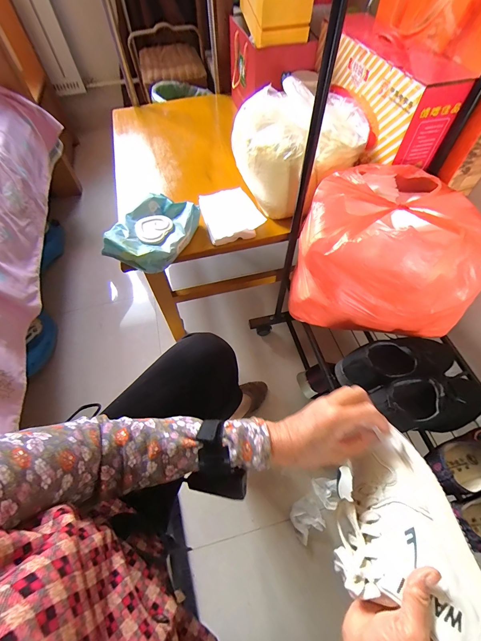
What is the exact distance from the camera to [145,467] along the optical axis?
1.011 ft

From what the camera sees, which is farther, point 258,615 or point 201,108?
point 201,108

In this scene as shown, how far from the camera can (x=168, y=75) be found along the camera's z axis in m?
1.16

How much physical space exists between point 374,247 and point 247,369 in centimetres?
64.4

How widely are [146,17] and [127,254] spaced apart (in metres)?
1.78

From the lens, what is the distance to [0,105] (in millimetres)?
858

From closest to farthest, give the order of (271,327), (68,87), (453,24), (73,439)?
(73,439)
(453,24)
(271,327)
(68,87)

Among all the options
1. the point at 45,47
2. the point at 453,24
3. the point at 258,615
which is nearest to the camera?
the point at 453,24

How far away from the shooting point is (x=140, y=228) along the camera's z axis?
1.968 feet

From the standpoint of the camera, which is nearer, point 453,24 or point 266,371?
point 453,24

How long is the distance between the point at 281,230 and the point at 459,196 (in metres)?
0.35

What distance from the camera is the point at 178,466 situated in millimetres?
316

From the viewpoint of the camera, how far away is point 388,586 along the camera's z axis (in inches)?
10.20

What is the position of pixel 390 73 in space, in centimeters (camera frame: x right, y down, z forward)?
(27.9, -45.9, 53.0)

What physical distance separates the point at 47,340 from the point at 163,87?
1061 mm

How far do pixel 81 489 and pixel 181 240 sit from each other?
1.502ft

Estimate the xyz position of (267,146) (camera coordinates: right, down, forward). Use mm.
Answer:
(57, -362, 592)

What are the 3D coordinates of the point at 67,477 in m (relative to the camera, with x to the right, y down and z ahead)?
(-0.158, 0.143, 0.260)

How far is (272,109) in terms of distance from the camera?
0.61 m

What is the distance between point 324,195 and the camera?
536 millimetres

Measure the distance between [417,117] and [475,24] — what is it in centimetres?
16.2

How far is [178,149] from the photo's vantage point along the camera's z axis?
2.969 feet

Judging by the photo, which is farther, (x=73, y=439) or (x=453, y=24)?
(x=453, y=24)
